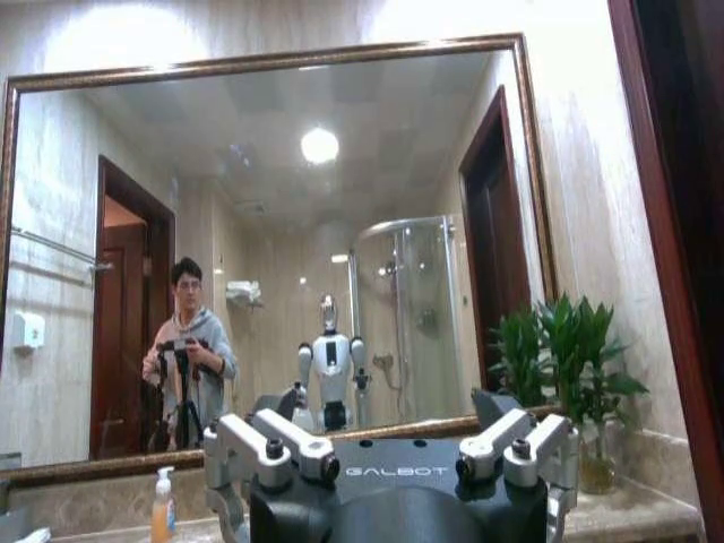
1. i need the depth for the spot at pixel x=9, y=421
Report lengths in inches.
Roughly 45.8 in
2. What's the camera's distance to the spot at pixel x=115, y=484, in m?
Roughly 1.032 m
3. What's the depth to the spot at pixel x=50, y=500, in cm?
Roughly 102.3 cm
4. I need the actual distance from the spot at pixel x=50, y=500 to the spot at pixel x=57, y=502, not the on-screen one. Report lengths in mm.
Roughly 20 mm
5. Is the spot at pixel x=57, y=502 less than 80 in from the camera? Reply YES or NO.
YES
